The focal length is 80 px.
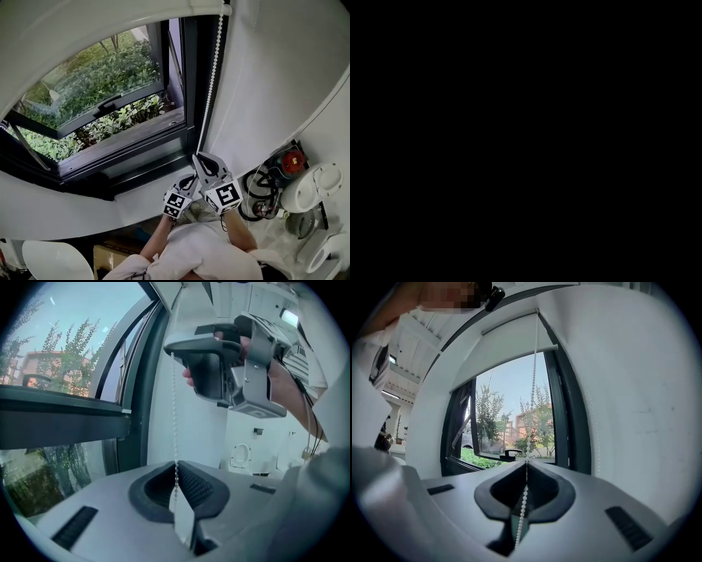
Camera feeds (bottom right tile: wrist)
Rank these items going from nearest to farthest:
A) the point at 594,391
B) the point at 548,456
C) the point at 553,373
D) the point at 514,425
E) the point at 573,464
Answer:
the point at 594,391
the point at 573,464
the point at 553,373
the point at 548,456
the point at 514,425

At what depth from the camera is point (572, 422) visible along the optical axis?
0.209m

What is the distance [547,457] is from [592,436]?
1.092 ft

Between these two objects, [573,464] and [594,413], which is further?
[573,464]

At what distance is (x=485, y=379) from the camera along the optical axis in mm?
630

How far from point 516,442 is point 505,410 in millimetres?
229

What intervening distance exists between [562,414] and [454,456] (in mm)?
716

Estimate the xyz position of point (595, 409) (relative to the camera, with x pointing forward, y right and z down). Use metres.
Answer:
(0.140, 0.142, -0.023)

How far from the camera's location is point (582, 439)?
172 millimetres

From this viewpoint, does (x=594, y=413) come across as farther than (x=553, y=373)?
No

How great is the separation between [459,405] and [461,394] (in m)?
0.093

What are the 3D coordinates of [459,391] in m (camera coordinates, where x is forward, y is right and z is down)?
(0.520, -0.532, -0.225)

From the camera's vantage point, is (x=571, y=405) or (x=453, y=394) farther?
(x=453, y=394)

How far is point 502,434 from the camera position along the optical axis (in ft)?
1.817

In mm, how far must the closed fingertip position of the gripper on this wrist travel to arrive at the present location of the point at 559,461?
153

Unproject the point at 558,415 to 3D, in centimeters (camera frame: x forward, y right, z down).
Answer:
(24.1, 9.8, -1.6)

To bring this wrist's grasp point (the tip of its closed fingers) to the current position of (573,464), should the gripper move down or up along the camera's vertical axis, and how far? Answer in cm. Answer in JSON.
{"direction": "down", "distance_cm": 6.8}

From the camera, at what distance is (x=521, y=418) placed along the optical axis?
0.508 metres

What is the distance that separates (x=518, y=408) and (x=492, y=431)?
0.266 metres

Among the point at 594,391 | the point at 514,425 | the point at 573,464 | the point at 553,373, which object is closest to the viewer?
the point at 594,391

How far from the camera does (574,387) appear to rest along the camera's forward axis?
20.9 cm

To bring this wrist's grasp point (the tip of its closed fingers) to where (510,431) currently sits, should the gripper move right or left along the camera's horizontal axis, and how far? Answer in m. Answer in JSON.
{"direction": "left", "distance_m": 0.101}

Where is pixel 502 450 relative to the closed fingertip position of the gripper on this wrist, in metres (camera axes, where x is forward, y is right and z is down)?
(0.443, -0.167, 0.162)

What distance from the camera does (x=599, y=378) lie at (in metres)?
0.110

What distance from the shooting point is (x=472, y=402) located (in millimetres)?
638

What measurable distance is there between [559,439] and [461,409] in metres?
0.708

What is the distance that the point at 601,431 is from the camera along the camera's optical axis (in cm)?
12.2
